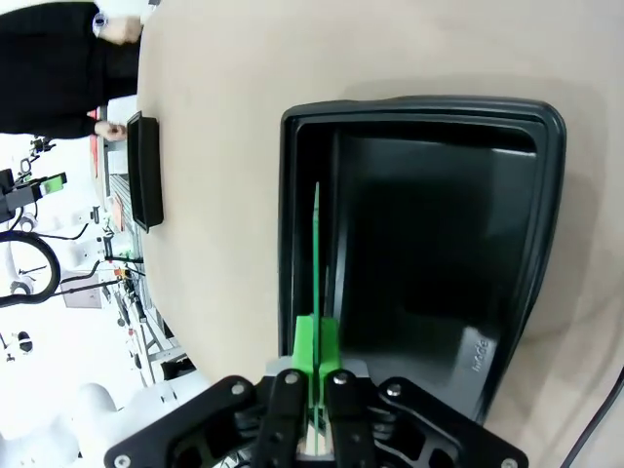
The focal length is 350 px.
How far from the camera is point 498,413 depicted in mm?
134

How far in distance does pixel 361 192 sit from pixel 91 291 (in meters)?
2.939

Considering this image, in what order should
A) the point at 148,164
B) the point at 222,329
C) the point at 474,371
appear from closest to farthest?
1. the point at 474,371
2. the point at 222,329
3. the point at 148,164

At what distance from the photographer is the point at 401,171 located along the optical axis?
16.2 centimetres

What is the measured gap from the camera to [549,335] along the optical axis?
0.114m

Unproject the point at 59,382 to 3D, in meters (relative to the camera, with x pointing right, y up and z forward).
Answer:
(-2.166, -1.202, 2.275)

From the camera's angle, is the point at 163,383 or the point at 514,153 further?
the point at 163,383

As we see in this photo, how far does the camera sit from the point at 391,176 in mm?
167

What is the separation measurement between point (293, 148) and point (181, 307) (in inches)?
16.27

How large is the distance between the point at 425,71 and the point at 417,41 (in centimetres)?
1.7

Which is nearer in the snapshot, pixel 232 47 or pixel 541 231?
pixel 541 231

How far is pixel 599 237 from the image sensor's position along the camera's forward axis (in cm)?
9.4

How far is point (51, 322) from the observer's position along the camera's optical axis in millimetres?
2351

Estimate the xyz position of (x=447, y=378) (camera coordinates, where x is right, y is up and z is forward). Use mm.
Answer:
(67, -68, 156)

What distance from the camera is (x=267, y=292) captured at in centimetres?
28.4

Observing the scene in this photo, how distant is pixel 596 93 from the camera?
0.085m

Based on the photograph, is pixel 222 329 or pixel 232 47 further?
pixel 222 329

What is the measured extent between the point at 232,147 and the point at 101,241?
1567 mm

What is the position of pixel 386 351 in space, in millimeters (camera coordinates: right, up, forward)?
(42, -61, 186)

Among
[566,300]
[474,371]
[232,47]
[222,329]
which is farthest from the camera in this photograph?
[222,329]

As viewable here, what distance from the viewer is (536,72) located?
10.1 centimetres

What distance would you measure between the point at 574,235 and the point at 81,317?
3.247m

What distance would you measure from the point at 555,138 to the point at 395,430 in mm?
100
